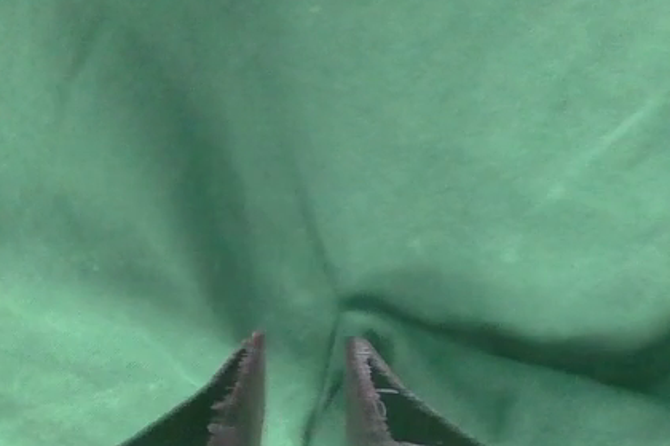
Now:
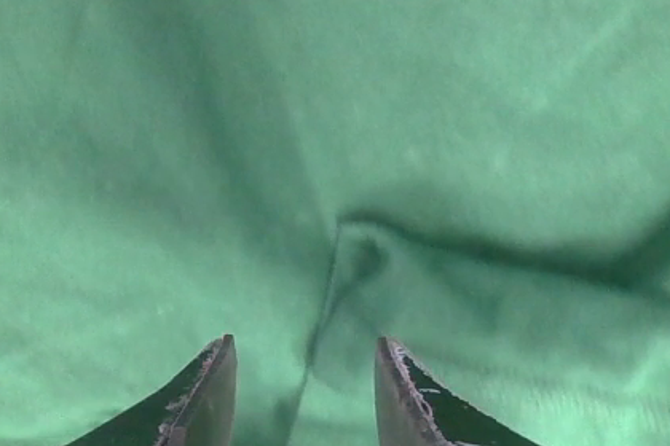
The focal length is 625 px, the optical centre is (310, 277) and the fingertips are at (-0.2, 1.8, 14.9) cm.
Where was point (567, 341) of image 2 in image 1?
out of view
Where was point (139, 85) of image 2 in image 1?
[126, 167]
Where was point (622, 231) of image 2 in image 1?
[643, 325]
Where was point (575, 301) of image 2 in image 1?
[588, 402]
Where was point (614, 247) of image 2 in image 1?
[634, 343]
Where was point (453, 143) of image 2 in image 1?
[460, 232]
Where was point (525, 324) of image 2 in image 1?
[533, 424]
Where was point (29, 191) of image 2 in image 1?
[13, 271]
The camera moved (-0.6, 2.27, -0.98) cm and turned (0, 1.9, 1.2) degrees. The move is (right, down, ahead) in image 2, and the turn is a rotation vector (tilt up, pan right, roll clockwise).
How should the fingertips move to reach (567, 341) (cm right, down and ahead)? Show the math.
Match in image 1: out of view, so can't triangulate
Depth ~ 16.3 cm
Right of the camera = (x - centre x) * depth / focal length = (567 - 310) * 16.3 / 625 = 6.7 cm
Down from the camera = (y - centre y) * depth / focal length = (341 - 277) * 16.3 / 625 = 1.7 cm
From the fingertips = (right, down, depth) - fingertips = (6.7, 1.7, 16.3) - (-0.2, 1.8, 14.9) = (6.9, -0.1, 1.4) cm
Between the fingers? no
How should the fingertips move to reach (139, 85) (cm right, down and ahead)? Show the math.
Match in image 1: (126, 167)
Lens distortion: small
With the camera's turn undone = (126, 167) rotated by (0, -1.9, -1.2) degrees = (101, 170)
Shift in y = 170 - 85 = 85 px
Pixels from centre = 170 - 277 = -107 px
Depth = (focal length * move down - pixels from centre * move ahead) / shift = (625 * 2.27 - (-107) * (-0.98)) / 85 = (1418.75 - 104.86) / 85 = 1313.89 / 85 = 15.5 cm
Right of the camera = (x - centre x) * depth / focal length = (139 - 310) * 15.5 / 625 = -4.2 cm
Down from the camera = (y - centre y) * depth / focal length = (85 - 277) * 15.5 / 625 = -4.8 cm
From the fingertips = (right, down, depth) - fingertips = (-4.2, -4.8, 15.5) - (-0.2, 1.8, 14.9) = (-4.0, -6.6, 0.6) cm
Between the fingers? no
